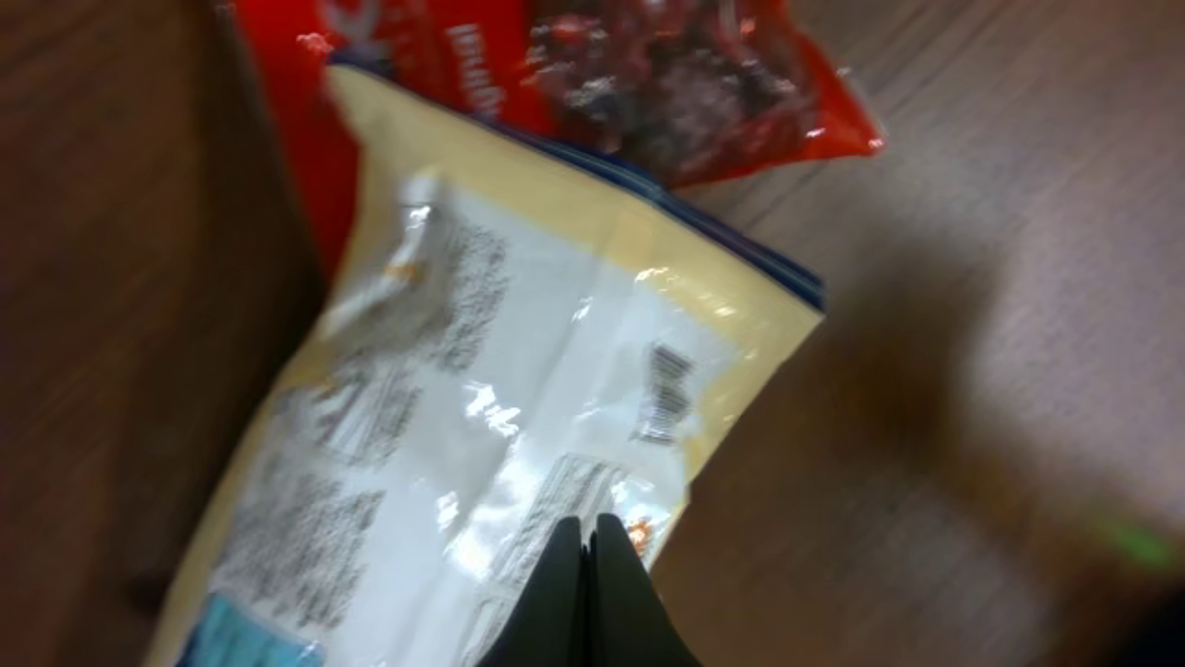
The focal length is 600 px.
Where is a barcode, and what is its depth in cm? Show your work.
Position in the image: (669, 404)
Endpoints: (659, 441), (674, 352)
Size in pixels = √((674 − 659)² + (441 − 352)²) = 90 px
Actual size ≈ 2.3 cm
Distance from the camera = focal length × actual size ÷ size in pixels = 600 × 2.3 ÷ 90 = 15.3 cm
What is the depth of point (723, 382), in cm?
15.2
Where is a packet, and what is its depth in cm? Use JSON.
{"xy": [558, 330], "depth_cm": 13.5}
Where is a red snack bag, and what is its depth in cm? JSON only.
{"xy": [686, 84], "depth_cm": 14.7}
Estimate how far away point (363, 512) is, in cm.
14.0
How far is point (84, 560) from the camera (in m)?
0.181
